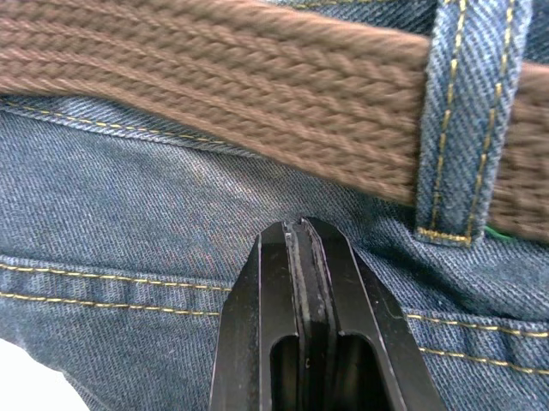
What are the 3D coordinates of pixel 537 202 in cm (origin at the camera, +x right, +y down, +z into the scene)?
(5.3, 0.0, 6.7)

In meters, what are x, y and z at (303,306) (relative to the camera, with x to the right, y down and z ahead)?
(0.006, 0.020, 0.063)

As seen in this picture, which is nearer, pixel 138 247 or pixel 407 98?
pixel 407 98

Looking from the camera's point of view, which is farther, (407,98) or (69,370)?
(69,370)

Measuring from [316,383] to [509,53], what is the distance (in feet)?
0.233

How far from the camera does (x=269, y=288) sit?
64 mm

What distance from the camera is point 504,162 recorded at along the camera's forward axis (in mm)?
66

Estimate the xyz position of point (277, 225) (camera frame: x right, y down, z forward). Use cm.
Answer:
(0.1, 0.5, 8.0)

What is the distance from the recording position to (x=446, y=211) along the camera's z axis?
0.237ft

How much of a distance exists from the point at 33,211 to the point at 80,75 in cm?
4.3

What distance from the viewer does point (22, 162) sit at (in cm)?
10.5

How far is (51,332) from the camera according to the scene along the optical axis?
9.1cm

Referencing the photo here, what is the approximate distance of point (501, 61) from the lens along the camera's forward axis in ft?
0.201

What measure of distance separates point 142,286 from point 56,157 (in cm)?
5.0

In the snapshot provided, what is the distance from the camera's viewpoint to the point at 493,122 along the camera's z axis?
6.4 cm

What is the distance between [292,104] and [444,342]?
67mm

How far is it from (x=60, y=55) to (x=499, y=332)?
0.436 feet

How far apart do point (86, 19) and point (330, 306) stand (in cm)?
9.5

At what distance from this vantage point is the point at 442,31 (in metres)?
0.063

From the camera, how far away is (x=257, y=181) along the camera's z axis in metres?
0.099
